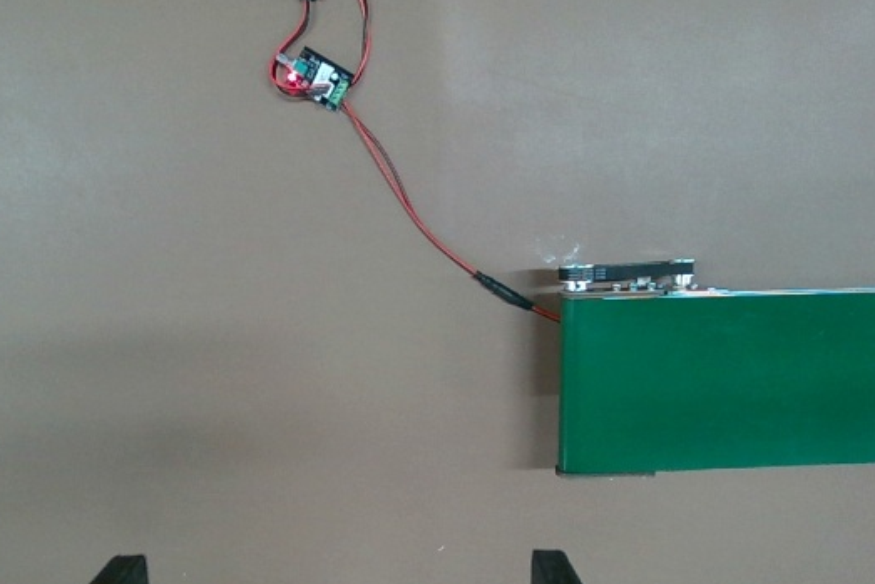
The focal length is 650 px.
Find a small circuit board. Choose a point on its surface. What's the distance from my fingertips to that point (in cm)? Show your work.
Where the fingertips would meet: pixel (344, 567), depth ≈ 16.4 cm
Small circuit board: pixel (310, 67), depth ≈ 54.5 cm
Forward = object depth − fingertip depth = 54.5 − 16.4 = 38.1 cm
Right of the fingertips ≈ -5.3 cm
Down from the fingertips ≈ -27.7 cm
Distance = √(forward² + right² + down²) = √(38.1² + (-5.3)² + (-27.7)²) = 47.4 cm
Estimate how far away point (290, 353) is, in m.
0.60
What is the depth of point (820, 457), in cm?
53.8
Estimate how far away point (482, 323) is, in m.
0.59
